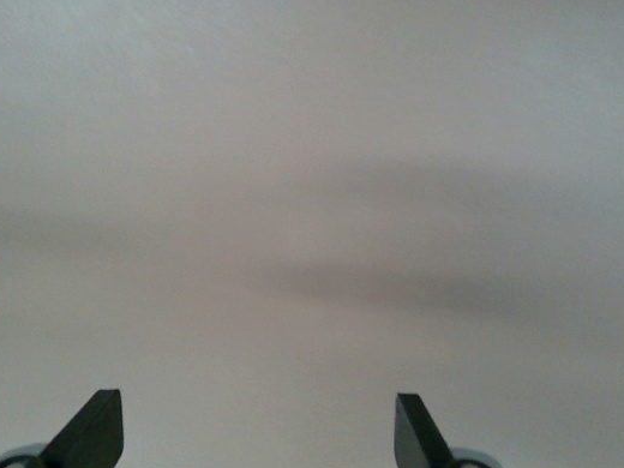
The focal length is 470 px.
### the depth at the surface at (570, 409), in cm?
It's roughly 47.5 cm from the lens.

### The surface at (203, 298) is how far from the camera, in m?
It's about 0.432 m away.

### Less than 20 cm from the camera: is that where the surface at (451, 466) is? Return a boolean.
true

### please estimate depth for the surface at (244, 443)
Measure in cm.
Somewhere near 48.2 cm.

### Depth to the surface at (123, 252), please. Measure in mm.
Close to 416 mm.

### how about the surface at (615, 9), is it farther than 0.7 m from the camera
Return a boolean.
false

